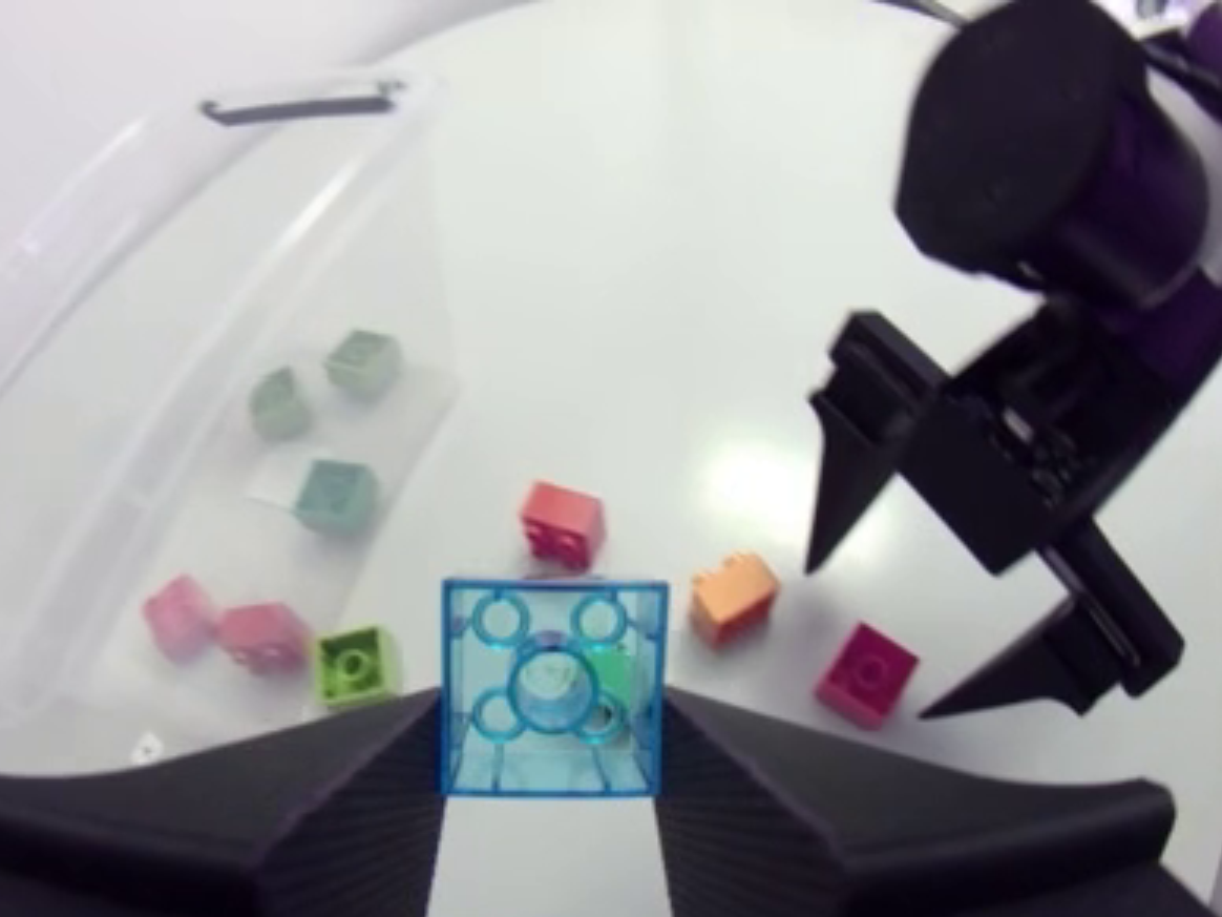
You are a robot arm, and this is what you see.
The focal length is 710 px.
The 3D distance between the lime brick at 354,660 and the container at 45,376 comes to 20.6 centimetres.
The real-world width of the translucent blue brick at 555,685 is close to 3.1 centimetres.
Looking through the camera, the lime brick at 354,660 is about 29.7 centimetres away.
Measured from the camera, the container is 27.9 centimetres away.
